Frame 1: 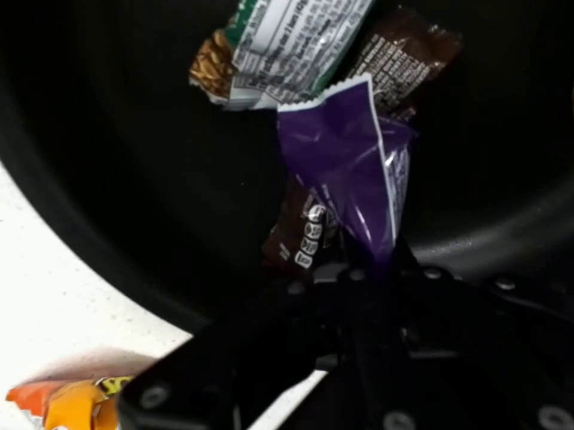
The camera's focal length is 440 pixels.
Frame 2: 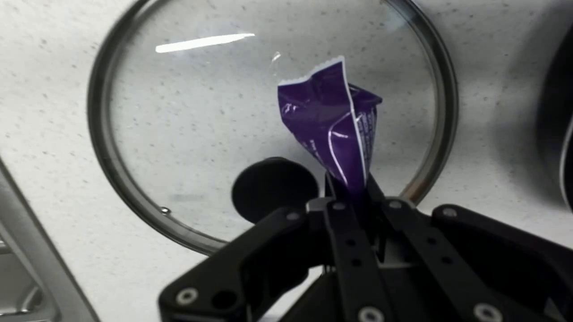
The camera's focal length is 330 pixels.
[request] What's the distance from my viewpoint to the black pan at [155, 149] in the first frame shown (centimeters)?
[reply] around 18.1 cm
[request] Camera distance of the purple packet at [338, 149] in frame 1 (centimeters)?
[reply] around 13.8 cm
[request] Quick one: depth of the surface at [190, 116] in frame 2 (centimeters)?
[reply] around 25.3 cm
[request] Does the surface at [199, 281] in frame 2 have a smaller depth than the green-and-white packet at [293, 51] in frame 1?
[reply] yes
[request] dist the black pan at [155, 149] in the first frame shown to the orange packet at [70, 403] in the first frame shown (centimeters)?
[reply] around 15.2 cm
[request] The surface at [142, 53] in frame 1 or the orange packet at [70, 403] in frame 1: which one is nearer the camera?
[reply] the surface at [142, 53] in frame 1
